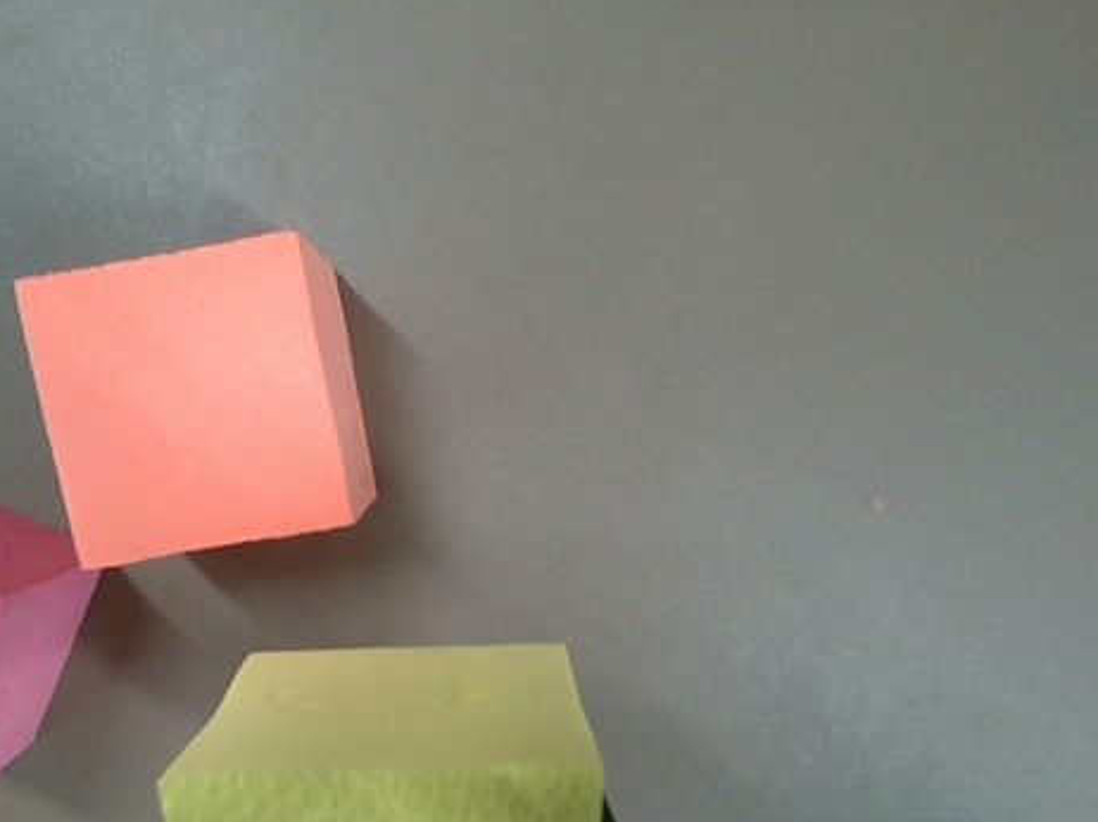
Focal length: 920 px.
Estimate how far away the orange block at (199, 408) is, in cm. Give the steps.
Real size ≈ 6.1 cm
Opposite edges: (171, 253), (224, 545)
Size in pixels = √((224 − 171)² + (545 − 253)²) = 297 px
Distance from the camera = focal length × real size / size in pixels = 920 × 6.1 / 297 = 18.9 cm
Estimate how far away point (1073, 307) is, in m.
0.247
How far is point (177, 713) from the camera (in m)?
0.257
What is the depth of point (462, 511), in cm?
25.2
